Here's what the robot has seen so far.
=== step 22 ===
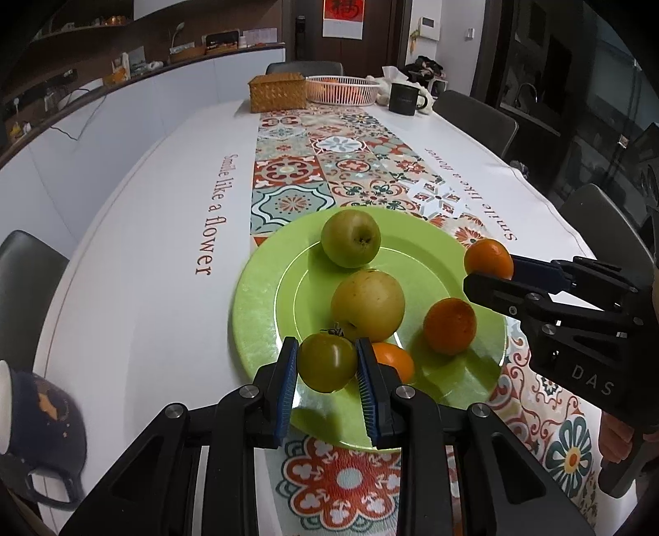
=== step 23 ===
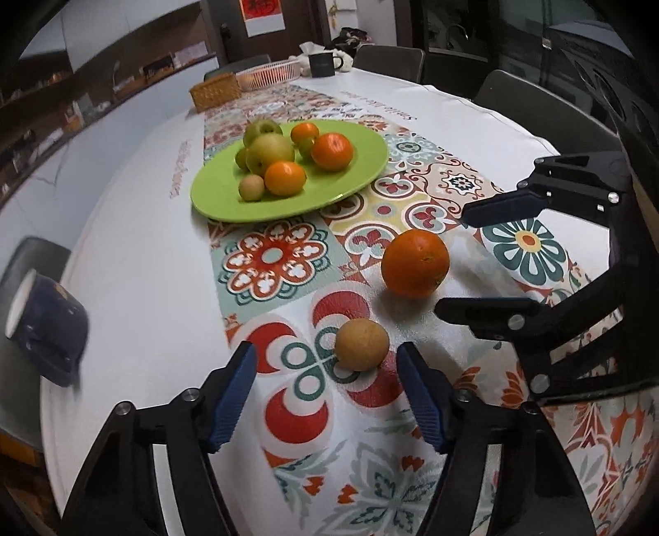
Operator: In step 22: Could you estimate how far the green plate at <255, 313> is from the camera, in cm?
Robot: 17.4
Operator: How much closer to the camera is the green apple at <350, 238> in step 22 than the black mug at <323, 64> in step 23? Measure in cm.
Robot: 43.1
